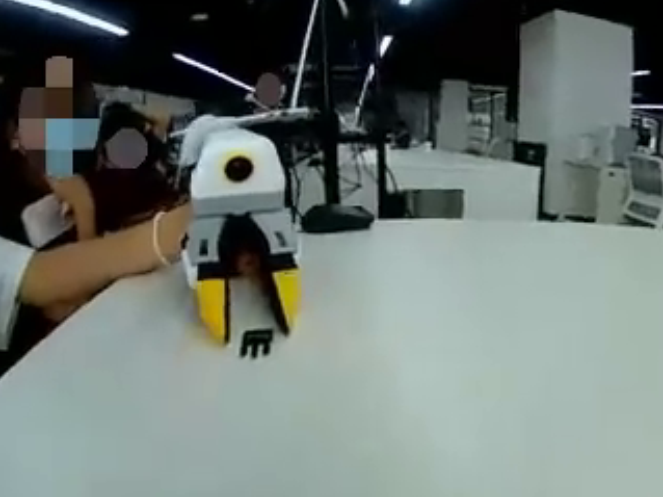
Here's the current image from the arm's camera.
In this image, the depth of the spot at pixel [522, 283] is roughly 355 mm.
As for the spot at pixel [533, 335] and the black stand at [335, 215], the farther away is the black stand at [335, 215].
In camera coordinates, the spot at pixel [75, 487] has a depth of 153 mm.
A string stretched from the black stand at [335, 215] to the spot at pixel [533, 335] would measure 369 mm.
